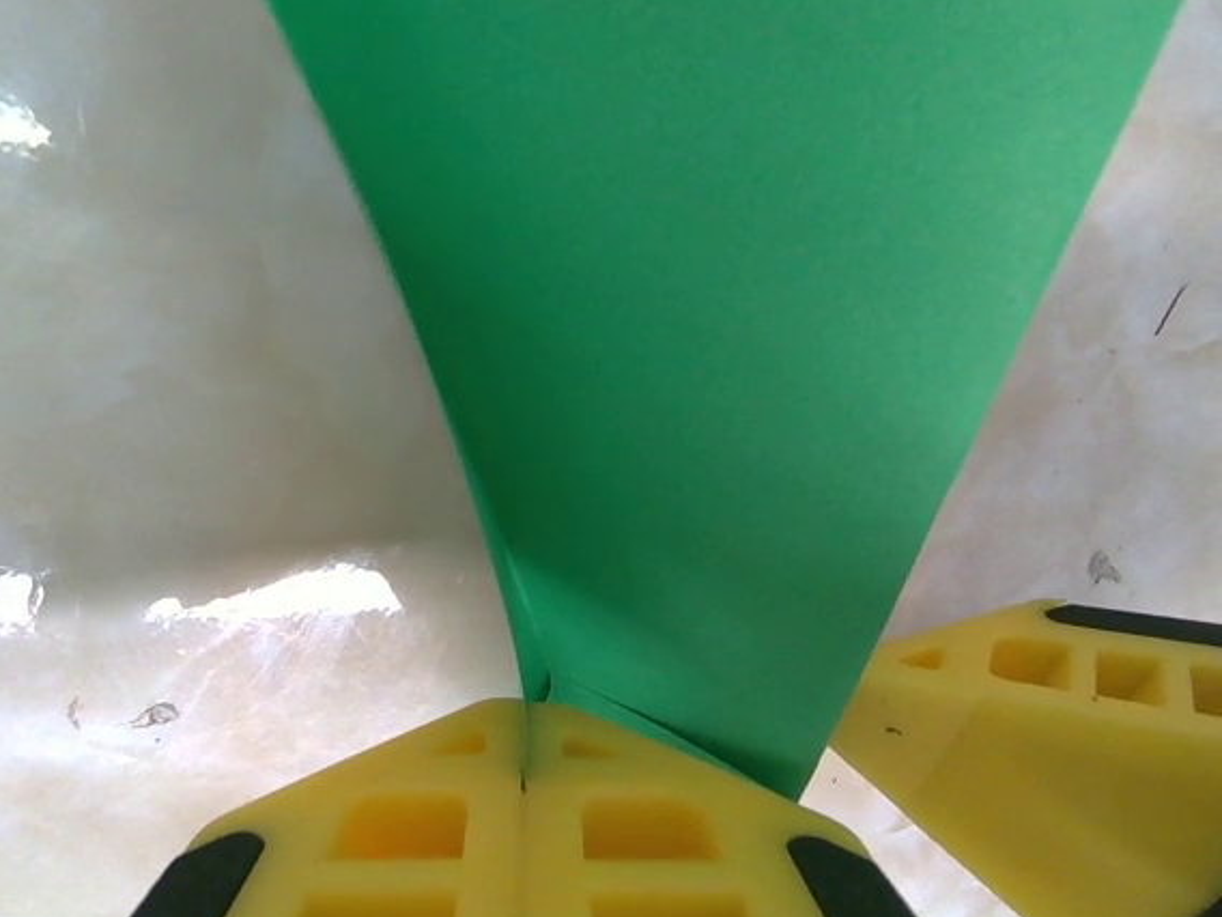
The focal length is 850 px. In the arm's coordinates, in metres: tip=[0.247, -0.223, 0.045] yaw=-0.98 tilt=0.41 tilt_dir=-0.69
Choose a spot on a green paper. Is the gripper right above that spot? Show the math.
Green paper: at (721, 196)
Going straight down, the gripper lands at: (439, 602)
Error right in the picture ≈ 0.023 m
Error up in the picture ≈ 0.058 m
Picture right, in the arm's axes = (cos(yaw), sin(yaw)) = (cos(-0.98), sin(-0.98)) = (0.557, -0.830)
Picture up, in the arm's axes = (-sin(yaw), cos(yaw)) = (0.830, 0.557)
Move = error right * picture right + error up * picture up = 0.023 * (0.557, -0.830) + 0.058 * (0.830, 0.557) = (0.061, 0.013) m
New position = tip + move = (0.247, -0.223) + (0.061, 0.013) = (0.308, -0.210) m
Length of the move = sqrt(0.061^2 + 0.013^2) = 0.062 m
Lined up (within 0.02 m)? 0.062 >= 0.02, so no
